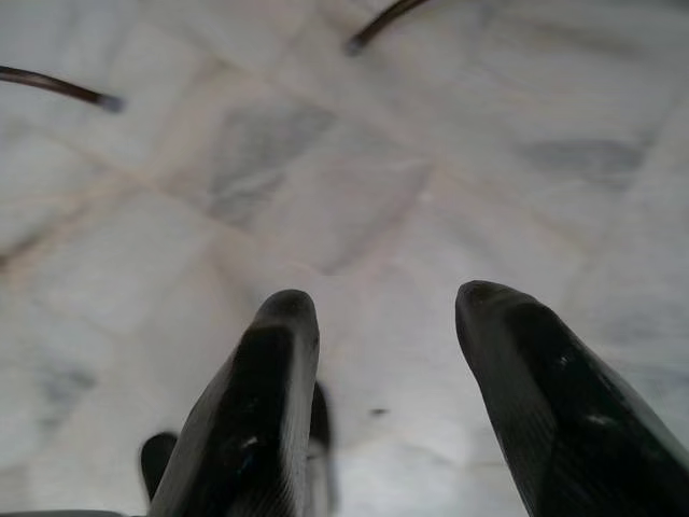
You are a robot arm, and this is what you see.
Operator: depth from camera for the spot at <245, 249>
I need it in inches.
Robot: 27 in
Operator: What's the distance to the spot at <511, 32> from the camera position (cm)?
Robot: 78 cm
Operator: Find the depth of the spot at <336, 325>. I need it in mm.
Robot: 635 mm
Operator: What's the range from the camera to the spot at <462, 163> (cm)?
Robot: 72 cm
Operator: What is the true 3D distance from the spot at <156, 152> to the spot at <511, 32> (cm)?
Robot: 67 cm
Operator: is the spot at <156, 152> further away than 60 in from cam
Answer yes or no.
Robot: no
